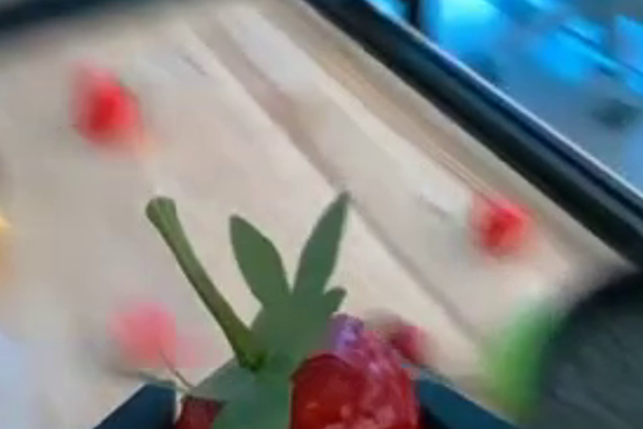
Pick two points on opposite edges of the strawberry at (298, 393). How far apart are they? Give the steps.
True span ≈ 2.8 cm
Endpoints: (181, 405), (409, 382)
Span in pixels = √((409 - 181)² + (405 - 382)²) = 229 px
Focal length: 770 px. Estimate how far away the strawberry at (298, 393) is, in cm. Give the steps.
Distance from the camera = focal length · true span / span in pixels = 770 · 2.8 / 229 = 9.4 cm
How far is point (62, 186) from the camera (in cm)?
46.4
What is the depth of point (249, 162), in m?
0.466
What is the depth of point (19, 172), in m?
0.478
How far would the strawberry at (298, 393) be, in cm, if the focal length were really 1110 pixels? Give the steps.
Distance from the camera = focal length · true span / span in pixels = 1110 · 2.8 / 229 = 13.6 cm
